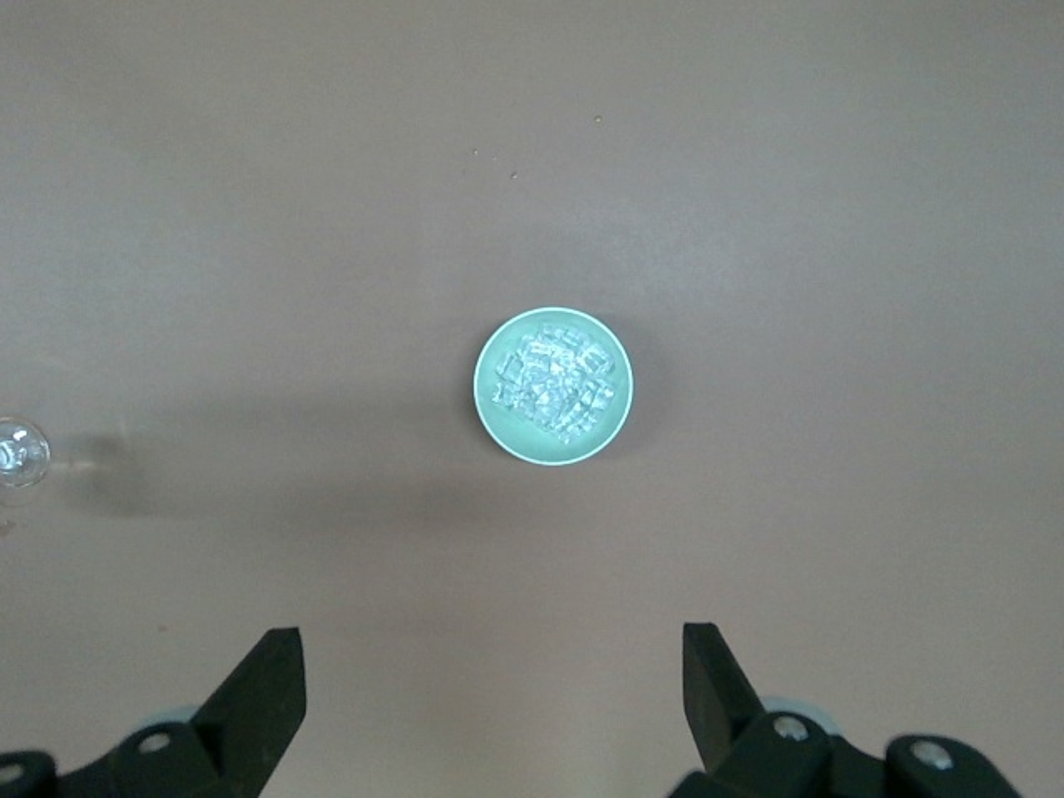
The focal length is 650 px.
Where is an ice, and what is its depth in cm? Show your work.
Position in the image: (556, 384)
Opposite edges: (513, 351), (607, 407)
Span in pixels = sqrt((607 - 513)^2 + (407 - 351)^2) = 109 px
Physical span ≈ 9.6 cm
Depth = focal length * physical span / span in pixels = 650 * 9.6 / 109 = 57.2 cm
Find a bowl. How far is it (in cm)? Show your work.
Position in the image: (489, 409)
Opposite edges: (474, 386), (634, 386)
Span in pixels = 634 - 474 = 160 px
Physical span ≈ 13.7 cm
Depth = focal length * physical span / span in pixels = 650 * 13.7 / 160 = 55.7 cm
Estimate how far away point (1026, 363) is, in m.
0.581
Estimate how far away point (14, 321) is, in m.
0.599
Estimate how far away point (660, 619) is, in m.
0.625
